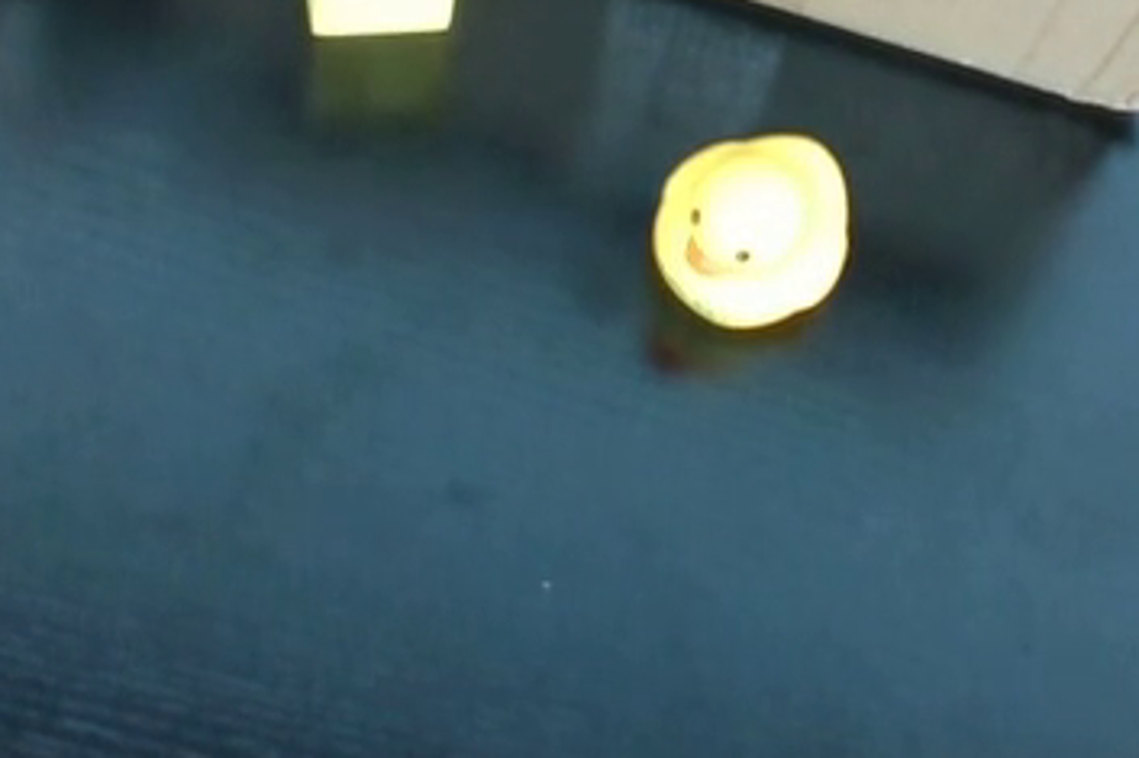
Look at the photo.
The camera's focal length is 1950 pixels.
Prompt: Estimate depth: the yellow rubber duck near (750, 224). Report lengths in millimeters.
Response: Depth: 458 millimeters.

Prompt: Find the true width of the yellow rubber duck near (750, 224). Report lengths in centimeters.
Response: Roughly 4.6 centimeters.

